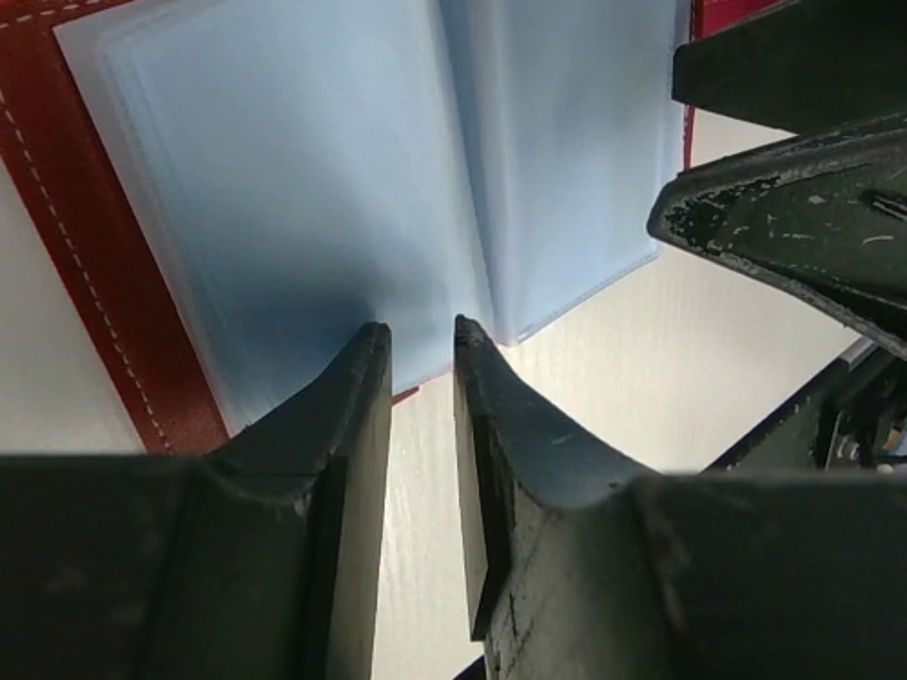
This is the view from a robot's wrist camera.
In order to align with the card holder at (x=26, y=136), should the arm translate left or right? Left.
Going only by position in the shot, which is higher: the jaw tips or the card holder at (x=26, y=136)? The card holder at (x=26, y=136).
